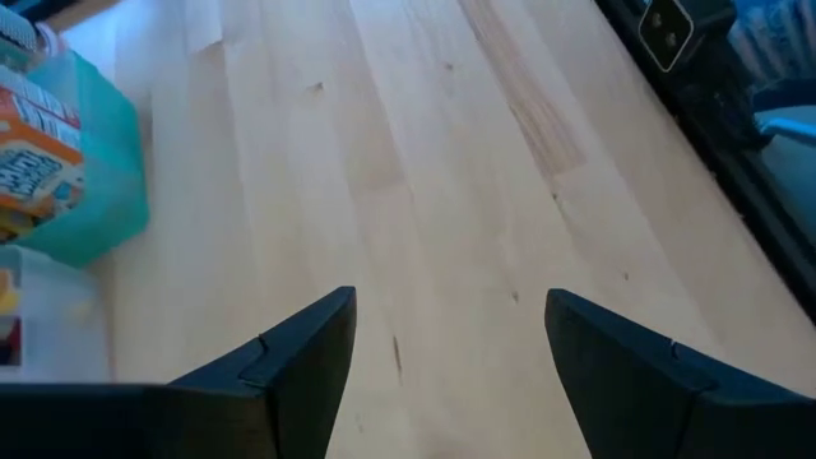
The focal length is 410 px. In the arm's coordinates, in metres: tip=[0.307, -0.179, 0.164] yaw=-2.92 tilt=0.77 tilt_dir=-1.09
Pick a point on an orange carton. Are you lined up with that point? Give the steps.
Orange carton: pixel (41, 157)
Where the gripper would land if lowered straight down: (493, 363)
Offset right in the picture ≈ -0.338 m
Offset up in the picture ≈ 0.156 m
Picture right, in the arm's axes = (cos(yaw), sin(yaw)) = (cos(-2.92), sin(-2.92)) = (-0.976, -0.220)
Picture up, in the arm's axes = (-sin(yaw), cos(yaw)) = (0.220, -0.976)
Move = offset right × picture right + offset up × picture up = -0.338 × (-0.976, -0.220) + 0.156 × (0.220, -0.976) = (0.364, -0.078) m
Target = tip + move = (0.307, -0.179) + (0.364, -0.078) = (0.671, -0.257) m
Distance to move = √(0.364² + (-0.078)²) = 0.372 m
Lined up (within 0.02 m)? 0.372 ≥ 0.02, so no
